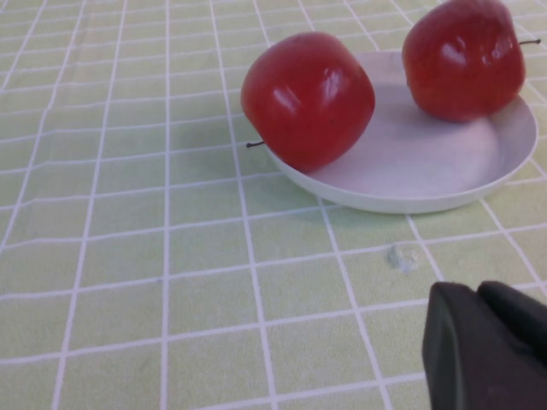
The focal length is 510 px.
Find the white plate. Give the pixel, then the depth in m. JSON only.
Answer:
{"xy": [427, 162], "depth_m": 0.346}

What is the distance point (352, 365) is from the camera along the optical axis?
0.240m

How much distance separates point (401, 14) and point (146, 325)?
430 millimetres

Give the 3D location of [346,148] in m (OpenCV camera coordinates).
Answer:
(0.048, -0.040, 0.325)

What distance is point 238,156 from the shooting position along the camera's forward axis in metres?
0.368

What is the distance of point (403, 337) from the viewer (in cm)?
24.9

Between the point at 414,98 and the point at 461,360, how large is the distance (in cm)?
31.7

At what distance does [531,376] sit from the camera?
7.2cm

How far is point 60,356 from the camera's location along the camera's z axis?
0.254 m

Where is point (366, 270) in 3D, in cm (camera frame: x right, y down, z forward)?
(5.3, 3.2, 28.3)

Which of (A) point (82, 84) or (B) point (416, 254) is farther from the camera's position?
(A) point (82, 84)

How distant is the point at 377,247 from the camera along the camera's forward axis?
295mm

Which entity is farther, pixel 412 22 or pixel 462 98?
pixel 412 22

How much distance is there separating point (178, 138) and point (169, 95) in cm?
7.0

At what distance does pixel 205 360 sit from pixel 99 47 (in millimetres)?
387

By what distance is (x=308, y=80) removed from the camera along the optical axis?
0.291m

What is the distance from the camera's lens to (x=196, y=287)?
28.1 cm

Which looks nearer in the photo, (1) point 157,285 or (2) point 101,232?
(1) point 157,285
